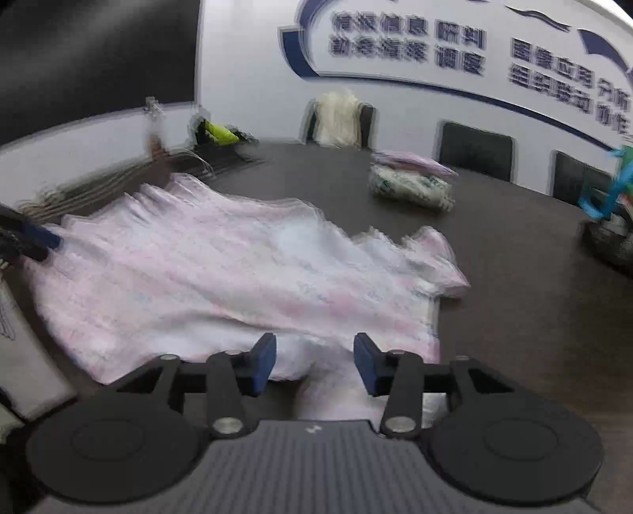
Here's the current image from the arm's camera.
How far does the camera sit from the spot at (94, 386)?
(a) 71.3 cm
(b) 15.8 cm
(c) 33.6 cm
(b)
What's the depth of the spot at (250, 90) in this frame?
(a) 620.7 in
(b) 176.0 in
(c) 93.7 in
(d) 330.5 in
(c)
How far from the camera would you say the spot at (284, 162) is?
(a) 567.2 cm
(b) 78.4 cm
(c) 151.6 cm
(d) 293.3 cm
(b)
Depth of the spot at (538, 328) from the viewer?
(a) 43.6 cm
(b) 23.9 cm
(b)
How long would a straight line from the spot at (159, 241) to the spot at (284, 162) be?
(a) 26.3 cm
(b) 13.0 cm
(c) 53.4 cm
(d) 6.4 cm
(c)
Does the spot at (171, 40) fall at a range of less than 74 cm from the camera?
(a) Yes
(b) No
(b)
